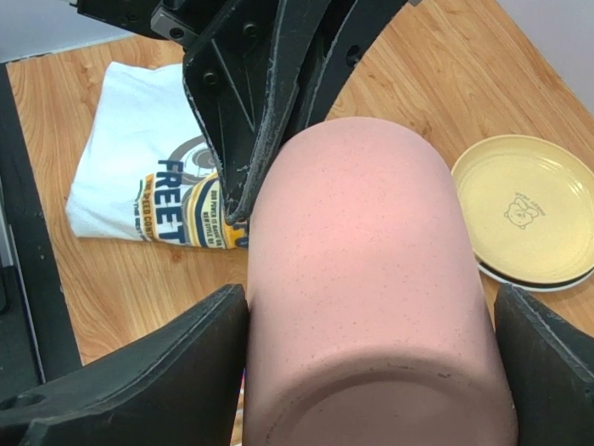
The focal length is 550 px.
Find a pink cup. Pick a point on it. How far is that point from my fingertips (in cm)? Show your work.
Where the fingertips would meet: pixel (366, 300), depth ≈ 14.9 cm
Pink cup: pixel (381, 414), depth ≈ 12.1 cm
Ahead = object depth - fingertip depth = 12.1 - 14.9 = -2.8 cm
Right of the fingertips ≈ 0.3 cm
Down from the fingertips ≈ 2.2 cm
Distance = √(ahead² + right² + down²) = √((-2.8)² + 0.3² + 2.2²) = 3.6 cm
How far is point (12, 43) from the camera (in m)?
0.735
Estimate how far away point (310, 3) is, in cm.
20.3
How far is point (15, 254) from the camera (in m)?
0.572
